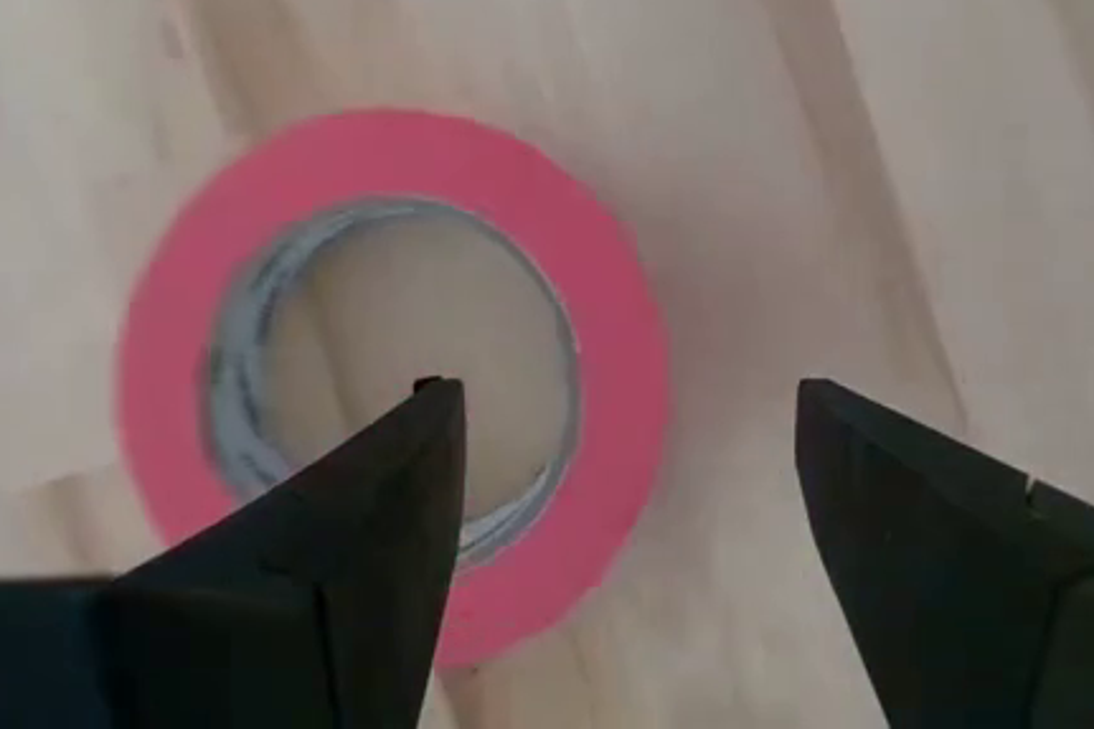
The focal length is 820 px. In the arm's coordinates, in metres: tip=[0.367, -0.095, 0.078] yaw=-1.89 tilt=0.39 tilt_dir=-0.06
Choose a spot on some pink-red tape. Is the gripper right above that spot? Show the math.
Pink-red tape: at (389, 158)
Where the gripper would land: (644, 379)
Gap right in the picture ≈ -0.053 m
Gap up in the picture ≈ 0.046 m
Picture right, in the arm's axes = (cos(yaw), sin(yaw)) = (cos(-1.89), sin(-1.89)) = (-0.314, -0.949)
Picture up, in the arm's axes = (-sin(yaw), cos(yaw)) = (0.949, -0.314)
Move = gap right × picture right + gap up × picture up = -0.053 × (-0.314, -0.949) + 0.046 × (0.949, -0.314) = (0.060, 0.036) m
New position = tip + move = (0.367, -0.095) + (0.060, 0.036) = (0.427, -0.059) m
Distance to move = √(0.060² + 0.036²) = 0.070 m
Lined up (within 0.02 m)? 0.070 ≥ 0.02, so no
